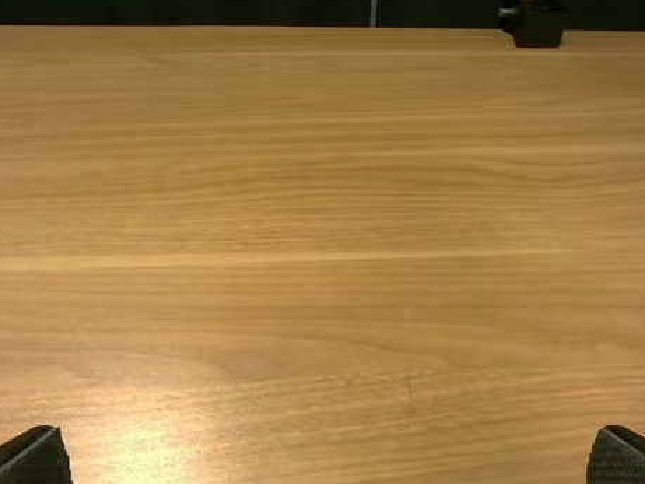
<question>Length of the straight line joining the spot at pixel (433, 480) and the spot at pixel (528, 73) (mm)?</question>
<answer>About 417mm.</answer>
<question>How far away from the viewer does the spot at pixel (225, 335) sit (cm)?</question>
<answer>Roughly 26.5cm.</answer>
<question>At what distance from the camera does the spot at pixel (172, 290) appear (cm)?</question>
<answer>Estimated at 28.6cm.</answer>
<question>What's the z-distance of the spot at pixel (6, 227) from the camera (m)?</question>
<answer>It's about 0.319m away.</answer>
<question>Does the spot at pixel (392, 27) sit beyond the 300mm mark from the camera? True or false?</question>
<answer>True</answer>
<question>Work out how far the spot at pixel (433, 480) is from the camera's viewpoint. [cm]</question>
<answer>Somewhere near 21.2cm.</answer>
